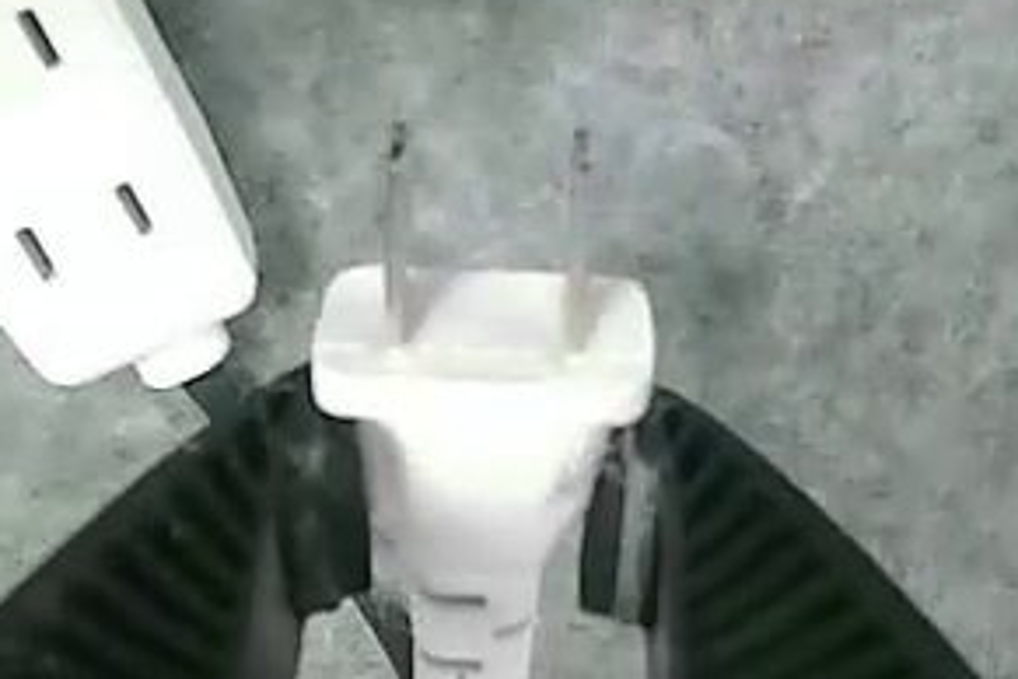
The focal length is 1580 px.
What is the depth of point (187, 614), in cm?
10.0
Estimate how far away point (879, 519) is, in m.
0.24
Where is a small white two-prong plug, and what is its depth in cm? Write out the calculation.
Location: (488, 386)
Edge pixels: (313, 384), (584, 497)
Apparent size = √((584 - 313)² + (497 - 384)²) = 294 px
Physical size ≈ 2.3 cm
Depth = focal length · physical size / apparent size = 1580 · 2.3 / 294 = 12.4 cm
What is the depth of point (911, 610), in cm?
10.0
